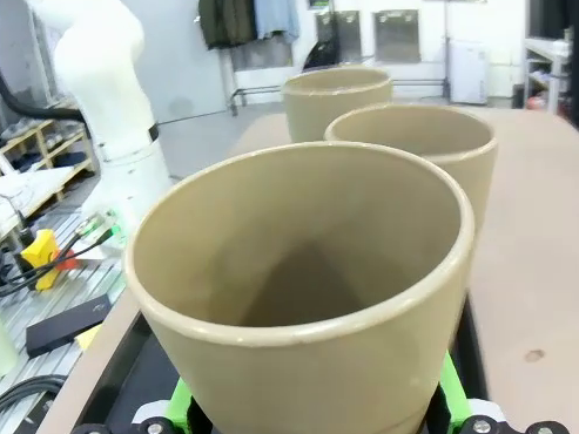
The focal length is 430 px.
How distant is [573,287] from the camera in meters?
0.303

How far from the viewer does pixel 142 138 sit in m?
0.664

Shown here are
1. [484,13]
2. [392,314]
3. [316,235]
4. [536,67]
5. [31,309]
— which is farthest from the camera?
[484,13]

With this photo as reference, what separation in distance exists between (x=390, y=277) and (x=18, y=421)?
0.529m

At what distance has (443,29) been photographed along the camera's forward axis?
349.1 centimetres

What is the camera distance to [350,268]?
138 mm

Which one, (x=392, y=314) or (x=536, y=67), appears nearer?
(x=392, y=314)

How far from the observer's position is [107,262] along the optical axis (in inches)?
27.32

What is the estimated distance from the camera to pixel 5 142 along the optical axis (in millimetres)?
2432

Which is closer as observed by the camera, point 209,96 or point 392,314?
point 392,314

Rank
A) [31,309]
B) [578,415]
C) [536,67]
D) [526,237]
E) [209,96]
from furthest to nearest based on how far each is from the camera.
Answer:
[209,96], [536,67], [31,309], [526,237], [578,415]

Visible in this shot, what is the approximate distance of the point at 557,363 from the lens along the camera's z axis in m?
0.245

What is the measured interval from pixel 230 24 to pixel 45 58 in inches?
63.84

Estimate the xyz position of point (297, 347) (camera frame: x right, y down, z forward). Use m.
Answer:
(0.001, 0.021, 0.065)

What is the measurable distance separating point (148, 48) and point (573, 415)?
4354mm

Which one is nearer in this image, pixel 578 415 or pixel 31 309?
pixel 578 415

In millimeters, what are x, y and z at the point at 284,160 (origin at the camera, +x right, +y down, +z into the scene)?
(-1, -17, 127)

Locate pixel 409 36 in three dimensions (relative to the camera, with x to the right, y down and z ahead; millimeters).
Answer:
(1074, -1674, 3591)

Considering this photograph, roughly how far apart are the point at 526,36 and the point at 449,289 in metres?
4.288

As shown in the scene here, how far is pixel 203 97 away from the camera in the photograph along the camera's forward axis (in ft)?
13.347

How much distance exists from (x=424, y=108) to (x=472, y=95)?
379.8 cm

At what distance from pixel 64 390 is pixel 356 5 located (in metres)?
3.897

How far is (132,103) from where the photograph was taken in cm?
62.7
